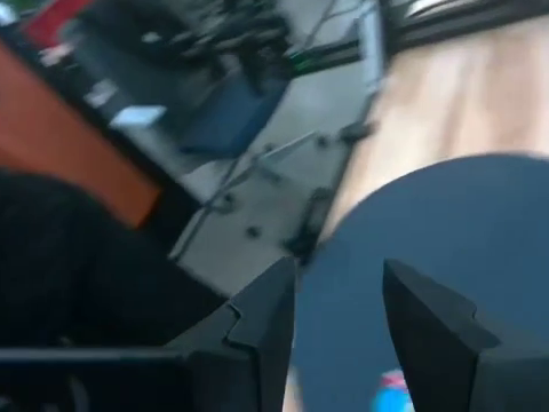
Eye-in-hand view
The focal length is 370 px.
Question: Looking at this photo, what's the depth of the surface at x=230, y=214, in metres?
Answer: 2.107 metres

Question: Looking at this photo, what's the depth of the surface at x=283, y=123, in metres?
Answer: 2.276 metres

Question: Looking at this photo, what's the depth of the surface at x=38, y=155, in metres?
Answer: 1.609 metres

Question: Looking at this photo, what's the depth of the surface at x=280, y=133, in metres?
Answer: 2.216 metres

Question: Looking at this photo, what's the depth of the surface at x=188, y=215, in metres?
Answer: 2.168 metres

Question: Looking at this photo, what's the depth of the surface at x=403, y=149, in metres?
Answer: 0.507 metres

